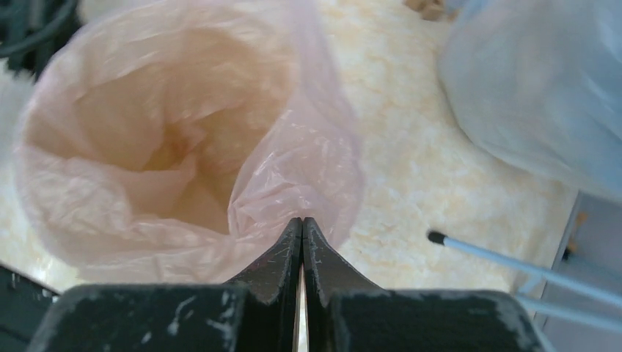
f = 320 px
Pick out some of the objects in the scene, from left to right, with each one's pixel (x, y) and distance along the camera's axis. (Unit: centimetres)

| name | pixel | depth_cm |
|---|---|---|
| black plastic part | [30, 35] | 26.0 |
| black plastic part | [435, 237] | 50.1 |
| light blue metal rod | [526, 288] | 52.5 |
| clear plastic bag | [536, 85] | 29.4 |
| light blue metal rod | [578, 316] | 41.9 |

